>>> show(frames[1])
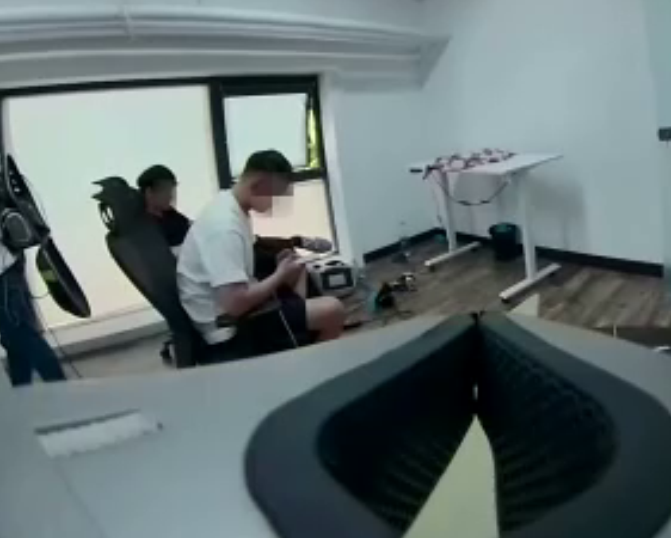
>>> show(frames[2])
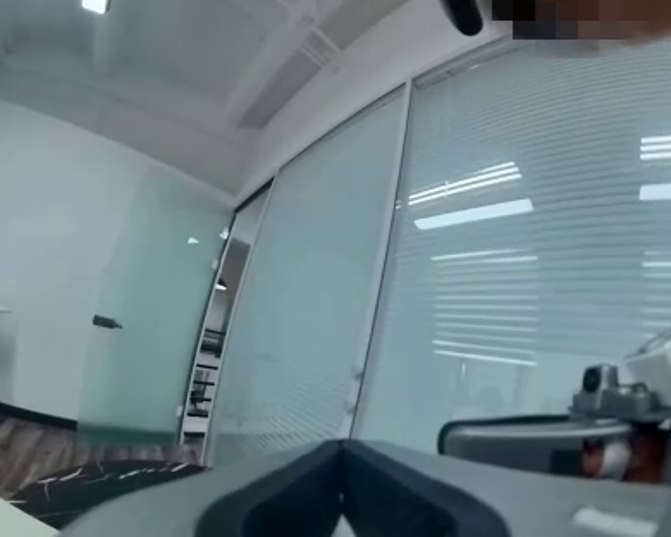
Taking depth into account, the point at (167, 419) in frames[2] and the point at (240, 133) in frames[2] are 2.91 meters apart.
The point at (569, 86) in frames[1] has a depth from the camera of 1.77 meters.
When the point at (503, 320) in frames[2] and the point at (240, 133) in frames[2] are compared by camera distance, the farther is the point at (240, 133) in frames[2].
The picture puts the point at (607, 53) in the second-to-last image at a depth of 1.45 meters.
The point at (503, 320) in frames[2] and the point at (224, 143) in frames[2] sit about 2.88 meters from each other.
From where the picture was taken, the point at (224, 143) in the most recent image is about 2.50 meters away.
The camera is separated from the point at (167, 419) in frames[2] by 1.71 meters.
